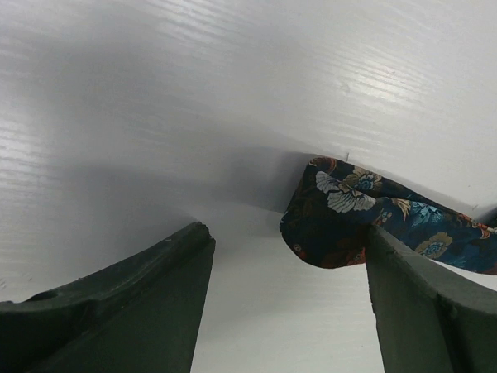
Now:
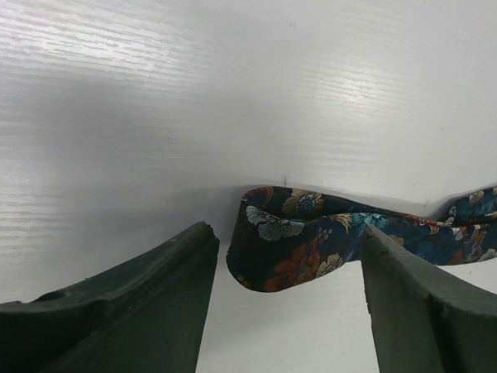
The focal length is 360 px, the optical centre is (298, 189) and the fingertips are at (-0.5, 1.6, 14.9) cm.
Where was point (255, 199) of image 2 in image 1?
[321, 168]
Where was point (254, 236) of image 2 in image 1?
[320, 205]
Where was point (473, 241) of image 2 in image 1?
out of view
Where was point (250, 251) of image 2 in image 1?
[312, 220]
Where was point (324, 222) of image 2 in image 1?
[387, 203]
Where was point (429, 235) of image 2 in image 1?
[478, 239]
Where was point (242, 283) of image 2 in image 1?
[298, 254]
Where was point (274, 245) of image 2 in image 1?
[341, 217]
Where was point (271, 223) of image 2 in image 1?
[344, 193]
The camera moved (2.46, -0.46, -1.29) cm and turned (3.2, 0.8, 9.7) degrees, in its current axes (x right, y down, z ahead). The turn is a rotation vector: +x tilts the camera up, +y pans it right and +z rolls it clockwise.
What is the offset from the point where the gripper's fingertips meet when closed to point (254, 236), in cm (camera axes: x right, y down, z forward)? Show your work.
Same point in image 1: (320, 205)
Lens distortion: small
Corrected for the turn = (320, 205) rotated by (-3.2, -0.8, -9.7) degrees = (319, 222)
Parallax in x = 319 - 254 = 65 px
Pixels from centre = 319 - 298 = 21 px
Depth = (focal length * move right - pixels from centre * move ahead) / parallax = (360 * 2.46 - 21 * (-1.29)) / 65 = (885.6 - (-27.09)) / 65 = 912.69 / 65 = 14.0 cm
Right of the camera = (x - centre x) * depth / focal length = (254 - 298) * 14.0 / 360 = -1.7 cm
Down from the camera = (y - centre y) * depth / focal length = (236 - 189) * 14.0 / 360 = 1.8 cm
From the fingertips = (right, down, depth) - fingertips = (-1.7, 1.8, 14.0) - (-0.5, 1.6, 14.9) = (-1.2, 0.2, -0.9) cm
If I closed now, would that point be between the fingertips? yes
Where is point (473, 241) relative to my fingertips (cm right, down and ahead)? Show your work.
Same point in image 1: out of view, so can't triangulate
Estimated depth ~ 24.8 cm
Right of the camera = (x - centre x) * depth / focal length = (473 - 298) * 24.8 / 360 = 12.1 cm
Down from the camera = (y - centre y) * depth / focal length = (241 - 189) * 24.8 / 360 = 3.6 cm
From the fingertips = (right, down, depth) - fingertips = (12.1, 3.6, 24.8) - (-0.5, 1.6, 14.9) = (12.6, 2.0, 9.9) cm
If I closed now, would that point be between the fingertips? no
